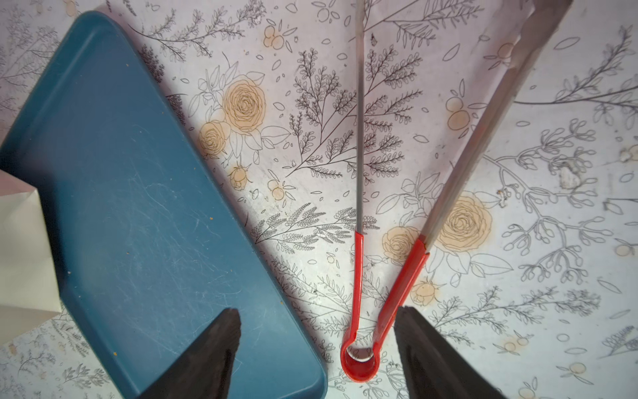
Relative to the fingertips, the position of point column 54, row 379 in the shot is lower.
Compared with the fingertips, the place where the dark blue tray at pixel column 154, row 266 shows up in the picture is higher.
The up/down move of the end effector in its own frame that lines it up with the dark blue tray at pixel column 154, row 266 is 7.7cm down.
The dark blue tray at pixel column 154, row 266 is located 22.0cm from the end effector's fingertips.
